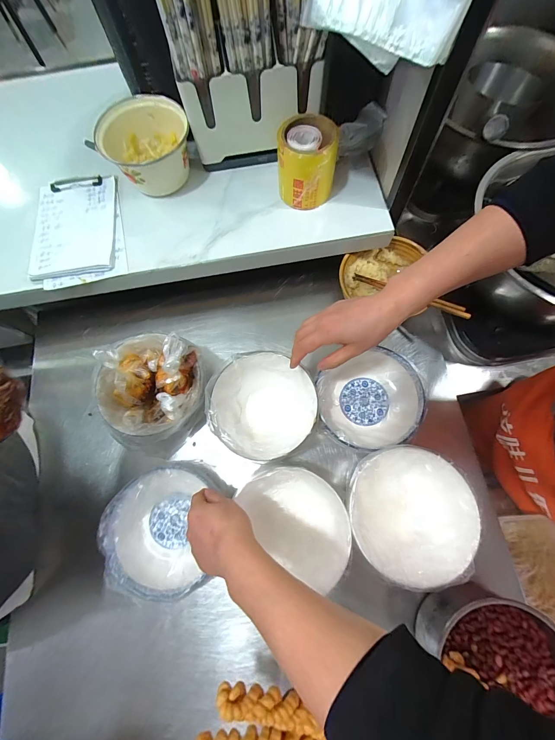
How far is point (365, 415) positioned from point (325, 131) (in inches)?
18.73

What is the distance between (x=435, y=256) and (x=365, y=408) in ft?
0.893

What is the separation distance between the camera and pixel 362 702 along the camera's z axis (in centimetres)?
18.7

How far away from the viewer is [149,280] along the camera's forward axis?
1.840ft

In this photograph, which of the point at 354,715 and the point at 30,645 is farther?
the point at 30,645

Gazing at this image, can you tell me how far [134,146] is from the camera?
58.1 cm

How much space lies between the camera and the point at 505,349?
55.4cm

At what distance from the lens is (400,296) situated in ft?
1.211

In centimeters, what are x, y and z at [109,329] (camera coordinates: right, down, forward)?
(-35.8, -8.7, 63.6)

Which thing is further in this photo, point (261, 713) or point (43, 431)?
point (43, 431)

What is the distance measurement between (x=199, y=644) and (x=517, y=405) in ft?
2.118

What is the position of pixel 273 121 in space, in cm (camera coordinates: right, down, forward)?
(-0.7, -42.7, 51.3)

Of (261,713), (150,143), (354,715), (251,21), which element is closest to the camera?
(354,715)

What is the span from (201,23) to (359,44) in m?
0.227

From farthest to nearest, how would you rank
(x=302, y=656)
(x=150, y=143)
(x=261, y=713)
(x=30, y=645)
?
(x=150, y=143) → (x=30, y=645) → (x=261, y=713) → (x=302, y=656)

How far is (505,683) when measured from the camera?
0.387m

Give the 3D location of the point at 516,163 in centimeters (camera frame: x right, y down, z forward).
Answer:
(42.0, -36.3, 52.5)

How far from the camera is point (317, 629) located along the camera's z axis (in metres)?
0.241

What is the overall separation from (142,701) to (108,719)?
0.176ft

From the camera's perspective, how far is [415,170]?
483 mm

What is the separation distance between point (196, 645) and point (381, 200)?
80.5cm

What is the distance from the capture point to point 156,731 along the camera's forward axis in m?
0.434

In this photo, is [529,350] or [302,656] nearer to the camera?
[302,656]
